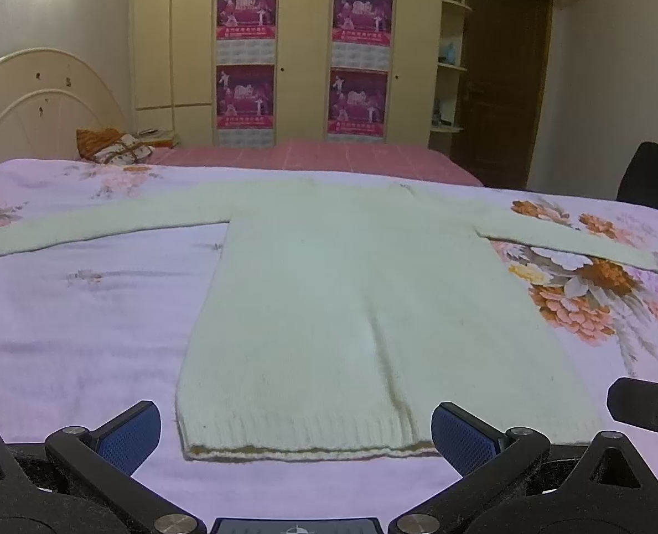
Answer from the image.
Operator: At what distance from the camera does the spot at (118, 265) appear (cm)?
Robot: 47 centimetres
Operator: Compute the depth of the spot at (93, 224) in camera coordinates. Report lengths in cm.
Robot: 55 centimetres
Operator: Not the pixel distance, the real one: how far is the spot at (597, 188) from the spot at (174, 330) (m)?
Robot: 3.41 metres
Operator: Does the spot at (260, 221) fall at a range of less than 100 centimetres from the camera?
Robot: yes
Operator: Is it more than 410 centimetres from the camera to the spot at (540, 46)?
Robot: no
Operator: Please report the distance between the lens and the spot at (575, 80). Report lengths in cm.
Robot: 288 centimetres
